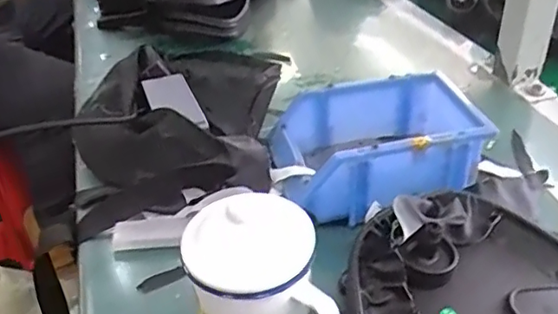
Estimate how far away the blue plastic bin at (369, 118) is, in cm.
51.6
